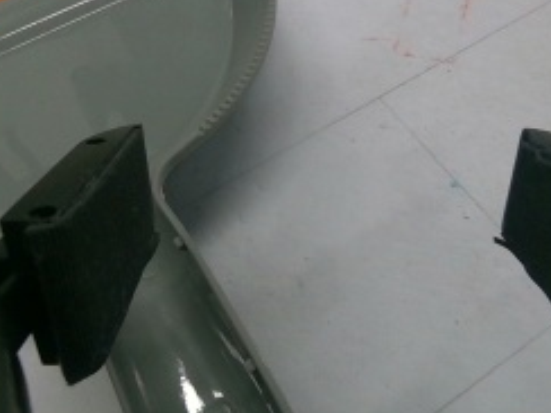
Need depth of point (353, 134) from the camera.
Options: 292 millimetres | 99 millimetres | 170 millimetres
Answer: 170 millimetres
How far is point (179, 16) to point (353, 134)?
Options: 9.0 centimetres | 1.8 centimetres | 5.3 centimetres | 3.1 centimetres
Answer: 9.0 centimetres
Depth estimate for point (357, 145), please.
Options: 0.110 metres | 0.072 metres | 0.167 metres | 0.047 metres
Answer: 0.167 metres
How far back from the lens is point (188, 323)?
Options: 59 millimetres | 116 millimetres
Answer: 116 millimetres
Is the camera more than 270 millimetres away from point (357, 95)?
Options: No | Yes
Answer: No
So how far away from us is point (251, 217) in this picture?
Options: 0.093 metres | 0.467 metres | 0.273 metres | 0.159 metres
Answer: 0.159 metres
